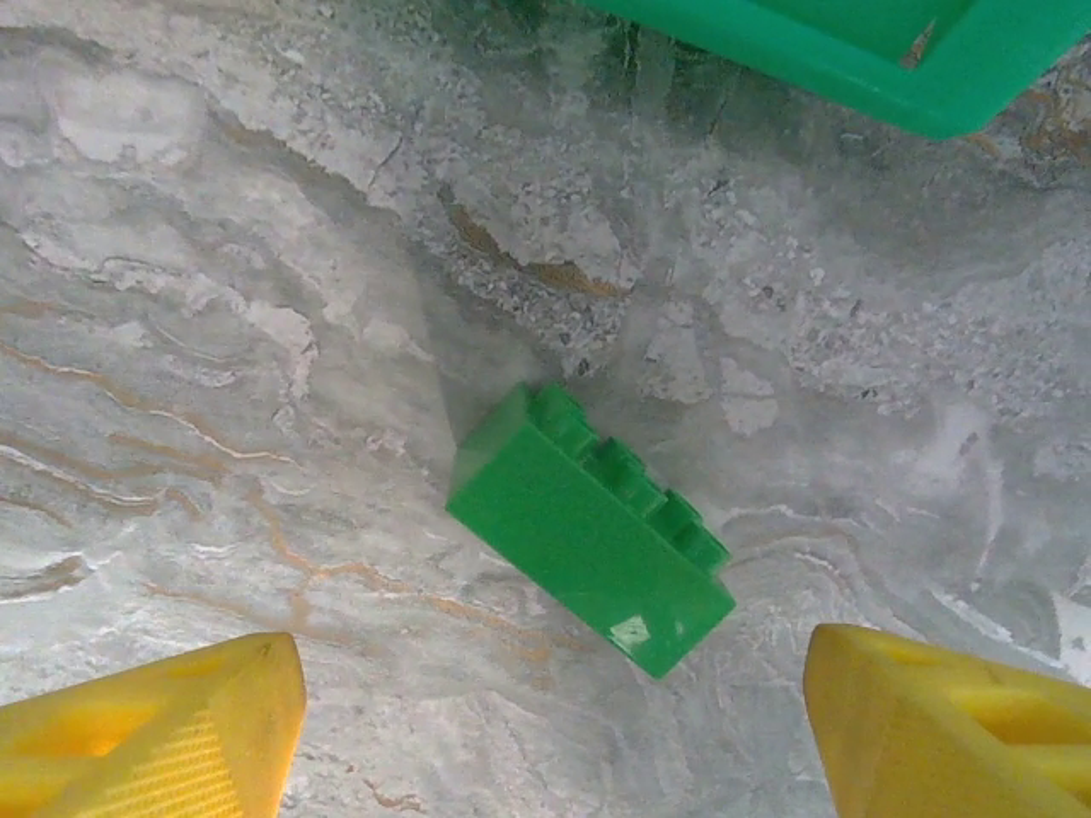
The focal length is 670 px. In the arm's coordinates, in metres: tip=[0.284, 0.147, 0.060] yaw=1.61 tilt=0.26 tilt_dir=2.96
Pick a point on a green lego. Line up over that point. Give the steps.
Green lego: at (554, 495)
Going straight down, the gripper lands at: (549, 611)
Offset right in the picture ≈ 0.001 m
Offset up in the picture ≈ 0.019 m
Picture right, in the arm's axes = (cos(yaw), sin(yaw)) = (cos(1.61), sin(1.61)) = (-0.039, 0.999)
Picture up, in the arm's axes = (-sin(yaw), cos(yaw)) = (-0.999, -0.039)
Move = offset right × picture right + offset up × picture up = 0.001 × (-0.039, 0.999) + 0.019 × (-0.999, -0.039) = (-0.019, 0.000) m
New position = tip + move = (0.284, 0.147) + (-0.019, 0.000) = (0.265, 0.147) m
Length of the move = √((-0.019)² + 0.000²) = 0.019 m
Lined up already (within 0.02 m)? 0.019 < 0.02, so yes
